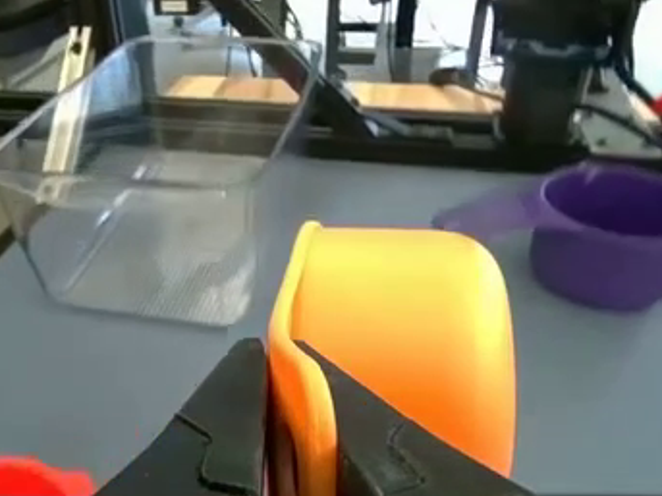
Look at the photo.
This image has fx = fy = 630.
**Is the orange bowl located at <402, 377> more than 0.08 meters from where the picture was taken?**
Yep.

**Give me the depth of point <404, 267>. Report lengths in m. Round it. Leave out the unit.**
0.14

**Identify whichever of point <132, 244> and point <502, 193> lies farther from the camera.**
point <502, 193>

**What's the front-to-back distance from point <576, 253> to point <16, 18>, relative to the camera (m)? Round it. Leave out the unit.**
1.63

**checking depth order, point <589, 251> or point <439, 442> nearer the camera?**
point <439, 442>

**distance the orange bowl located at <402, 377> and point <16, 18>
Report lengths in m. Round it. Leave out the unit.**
2.29

